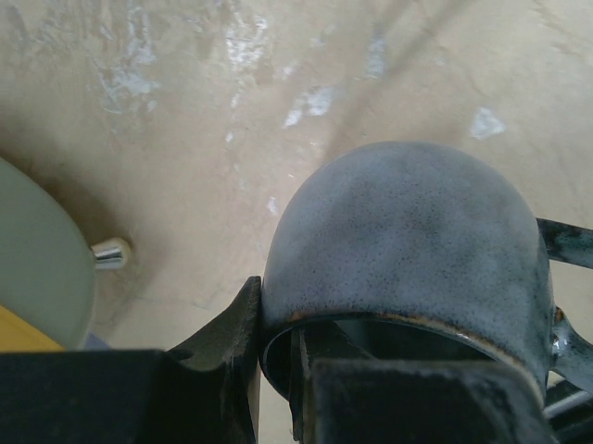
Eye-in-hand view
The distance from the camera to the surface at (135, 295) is 297 millimetres.
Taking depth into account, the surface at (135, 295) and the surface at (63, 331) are 105 millimetres apart.
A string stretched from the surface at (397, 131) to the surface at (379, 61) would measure 39 millimetres.
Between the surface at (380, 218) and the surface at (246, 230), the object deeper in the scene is the surface at (246, 230).
